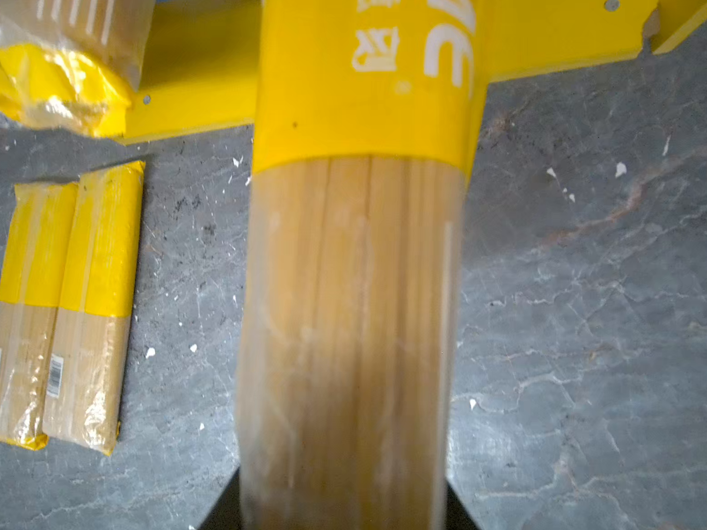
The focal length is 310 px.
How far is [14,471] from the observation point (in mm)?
332

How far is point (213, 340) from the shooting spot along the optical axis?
0.30 metres

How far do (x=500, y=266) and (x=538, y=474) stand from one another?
0.504 ft

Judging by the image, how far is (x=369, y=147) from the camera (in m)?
0.06

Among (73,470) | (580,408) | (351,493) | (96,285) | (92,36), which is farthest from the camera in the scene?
(73,470)

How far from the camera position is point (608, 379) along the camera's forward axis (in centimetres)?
24.1

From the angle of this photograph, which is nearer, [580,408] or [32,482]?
[580,408]

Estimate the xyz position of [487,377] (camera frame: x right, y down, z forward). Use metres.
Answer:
(0.108, 0.086, 0.255)

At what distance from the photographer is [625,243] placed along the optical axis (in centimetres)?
24.5

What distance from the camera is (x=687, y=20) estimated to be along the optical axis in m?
0.22

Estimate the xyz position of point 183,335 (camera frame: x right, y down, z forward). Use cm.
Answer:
(-17.4, 6.7, 30.3)

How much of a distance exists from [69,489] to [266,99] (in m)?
0.46

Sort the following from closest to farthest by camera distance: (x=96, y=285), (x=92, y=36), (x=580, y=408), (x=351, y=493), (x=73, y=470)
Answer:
(x=351, y=493) < (x=92, y=36) < (x=580, y=408) < (x=96, y=285) < (x=73, y=470)

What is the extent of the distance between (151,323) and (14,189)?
0.23 meters

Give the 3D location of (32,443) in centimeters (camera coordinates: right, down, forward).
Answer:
(-33.6, 17.5, 30.1)

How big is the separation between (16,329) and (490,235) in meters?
0.48

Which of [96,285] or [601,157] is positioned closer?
[601,157]

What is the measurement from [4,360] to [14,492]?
154mm

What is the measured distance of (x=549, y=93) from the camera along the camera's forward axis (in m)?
0.26

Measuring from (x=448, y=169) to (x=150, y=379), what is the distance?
35.9 cm

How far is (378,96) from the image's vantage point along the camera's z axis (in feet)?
0.21

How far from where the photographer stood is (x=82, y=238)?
30.3cm

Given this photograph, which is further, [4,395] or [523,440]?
[4,395]
